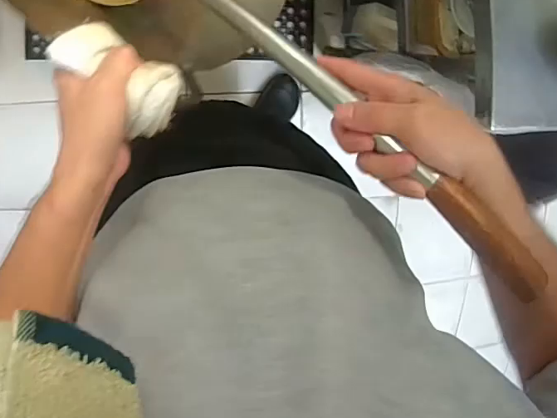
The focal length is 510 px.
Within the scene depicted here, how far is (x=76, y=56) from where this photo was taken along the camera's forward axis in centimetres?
33.2

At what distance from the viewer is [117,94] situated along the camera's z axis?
1.081ft

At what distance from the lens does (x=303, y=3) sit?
125.4 cm

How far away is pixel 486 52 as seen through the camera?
0.507m

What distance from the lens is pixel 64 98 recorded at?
1.114 feet

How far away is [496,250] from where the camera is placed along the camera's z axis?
0.343 metres
